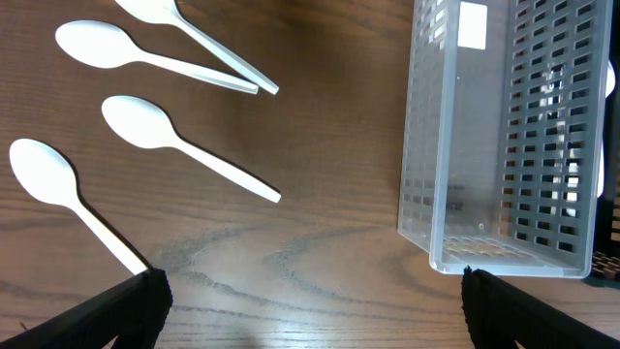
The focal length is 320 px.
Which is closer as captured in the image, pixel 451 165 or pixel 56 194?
pixel 56 194

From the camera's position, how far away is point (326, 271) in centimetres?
29.3

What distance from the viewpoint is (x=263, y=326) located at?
0.933 feet

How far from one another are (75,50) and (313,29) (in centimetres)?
20.2

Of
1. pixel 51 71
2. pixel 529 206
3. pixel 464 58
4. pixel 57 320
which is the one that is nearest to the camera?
pixel 57 320

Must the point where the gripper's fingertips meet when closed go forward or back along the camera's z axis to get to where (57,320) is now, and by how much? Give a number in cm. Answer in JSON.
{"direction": "back", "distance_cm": 3.3}

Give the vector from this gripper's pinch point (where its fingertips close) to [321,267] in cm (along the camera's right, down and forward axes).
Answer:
(0.9, 5.2, 19.7)

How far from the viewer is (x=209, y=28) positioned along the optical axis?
0.274 meters

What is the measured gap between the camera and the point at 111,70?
0.262 meters

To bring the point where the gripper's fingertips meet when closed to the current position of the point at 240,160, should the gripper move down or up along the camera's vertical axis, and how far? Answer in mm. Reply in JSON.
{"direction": "up", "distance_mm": 47}

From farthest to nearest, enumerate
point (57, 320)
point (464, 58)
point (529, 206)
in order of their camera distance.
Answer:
1. point (464, 58)
2. point (529, 206)
3. point (57, 320)

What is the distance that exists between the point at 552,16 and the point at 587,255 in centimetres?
20.2

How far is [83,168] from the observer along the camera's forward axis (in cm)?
25.9

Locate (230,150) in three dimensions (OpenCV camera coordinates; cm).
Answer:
(-7.3, -2.2, 27.8)

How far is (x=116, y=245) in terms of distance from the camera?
263 millimetres

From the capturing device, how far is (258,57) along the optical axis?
281 mm

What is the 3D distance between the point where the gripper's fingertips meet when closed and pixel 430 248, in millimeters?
151

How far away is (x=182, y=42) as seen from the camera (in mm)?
271

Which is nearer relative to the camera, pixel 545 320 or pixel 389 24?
pixel 545 320

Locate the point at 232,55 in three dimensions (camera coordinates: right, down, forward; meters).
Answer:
(-0.071, -0.105, 0.276)

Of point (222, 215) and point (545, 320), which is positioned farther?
point (222, 215)

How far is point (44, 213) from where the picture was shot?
0.255 meters

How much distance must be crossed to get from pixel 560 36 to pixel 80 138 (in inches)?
16.26

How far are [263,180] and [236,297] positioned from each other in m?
0.107

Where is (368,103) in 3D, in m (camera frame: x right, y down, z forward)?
(0.053, -0.068, 0.298)

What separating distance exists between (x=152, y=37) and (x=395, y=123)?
0.230 meters

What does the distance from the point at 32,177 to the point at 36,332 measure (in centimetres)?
26.5
